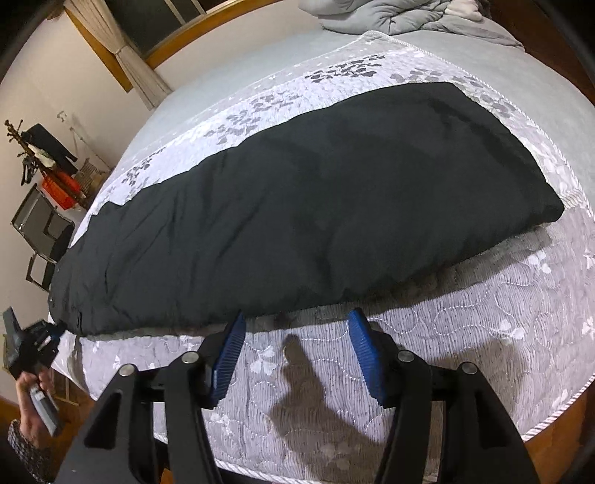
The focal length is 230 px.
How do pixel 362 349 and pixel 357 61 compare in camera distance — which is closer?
pixel 362 349

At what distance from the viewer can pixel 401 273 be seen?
11.6 centimetres

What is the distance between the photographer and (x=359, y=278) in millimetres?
122

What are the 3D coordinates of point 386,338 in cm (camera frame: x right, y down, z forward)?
(3.8, 3.6, 8.8)

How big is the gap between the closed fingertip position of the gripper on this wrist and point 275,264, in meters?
0.03

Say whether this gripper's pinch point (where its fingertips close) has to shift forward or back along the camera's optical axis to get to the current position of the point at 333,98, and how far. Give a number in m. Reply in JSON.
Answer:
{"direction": "forward", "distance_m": 0.151}

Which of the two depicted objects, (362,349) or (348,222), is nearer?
(362,349)

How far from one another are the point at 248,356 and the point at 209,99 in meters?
0.86

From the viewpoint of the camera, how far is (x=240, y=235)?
154 millimetres

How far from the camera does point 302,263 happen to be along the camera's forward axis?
0.13 meters

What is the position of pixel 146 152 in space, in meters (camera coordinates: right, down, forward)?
(-0.515, -0.347, 0.601)

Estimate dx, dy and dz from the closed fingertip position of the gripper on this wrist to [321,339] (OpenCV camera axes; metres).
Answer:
(0.015, 0.020, 0.015)

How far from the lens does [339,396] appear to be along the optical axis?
119 mm

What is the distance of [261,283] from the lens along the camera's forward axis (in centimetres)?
13.7

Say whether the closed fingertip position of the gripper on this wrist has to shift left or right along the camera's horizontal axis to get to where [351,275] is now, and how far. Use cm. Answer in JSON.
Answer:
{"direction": "right", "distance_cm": 2.9}

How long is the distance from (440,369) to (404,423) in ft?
0.12

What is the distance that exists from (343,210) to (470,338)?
0.12 m

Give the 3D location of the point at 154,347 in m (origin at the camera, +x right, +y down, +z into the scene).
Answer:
(-0.149, 0.097, 0.190)

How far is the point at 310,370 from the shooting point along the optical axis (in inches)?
5.29

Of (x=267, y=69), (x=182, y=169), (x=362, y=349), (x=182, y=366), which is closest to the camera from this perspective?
(x=182, y=366)

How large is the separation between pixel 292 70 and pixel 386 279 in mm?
625

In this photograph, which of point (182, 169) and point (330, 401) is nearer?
point (330, 401)

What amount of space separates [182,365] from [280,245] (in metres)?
0.09

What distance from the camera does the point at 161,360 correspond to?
17.9 cm

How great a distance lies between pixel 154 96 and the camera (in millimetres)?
1387

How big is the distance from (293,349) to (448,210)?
13.2 centimetres

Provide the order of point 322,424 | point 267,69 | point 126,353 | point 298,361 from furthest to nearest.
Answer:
1. point 267,69
2. point 126,353
3. point 298,361
4. point 322,424
